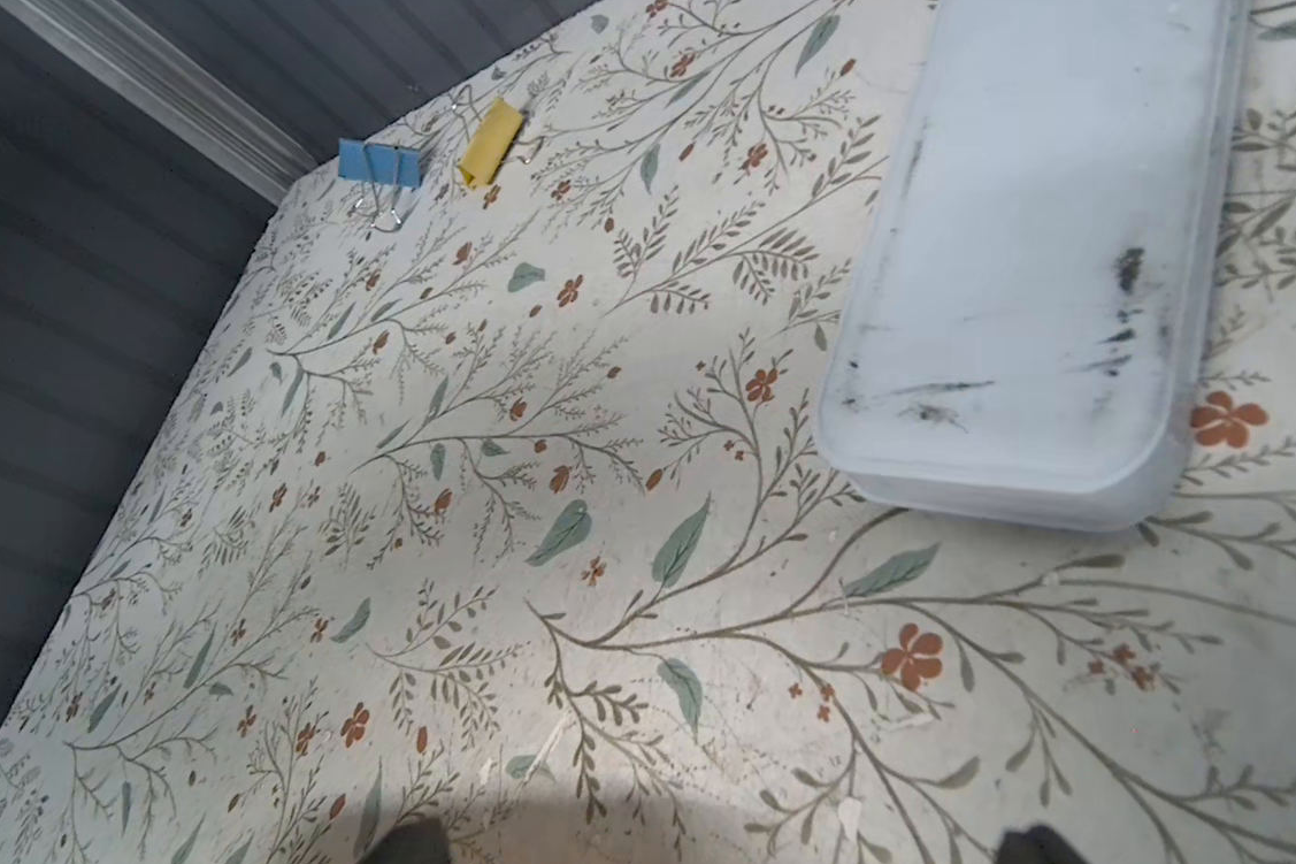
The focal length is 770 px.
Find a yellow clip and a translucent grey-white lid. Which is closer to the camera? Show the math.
Yellow clip: pixel (489, 140), depth ~ 48.2 cm
Translucent grey-white lid: pixel (1044, 204), depth ~ 19.7 cm
Depths: 19.7 < 48.2
Closer: translucent grey-white lid
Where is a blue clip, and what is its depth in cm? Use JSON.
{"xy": [377, 163], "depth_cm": 53.6}
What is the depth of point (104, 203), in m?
0.678
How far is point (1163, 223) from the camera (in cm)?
17.7
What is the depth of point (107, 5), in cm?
66.5
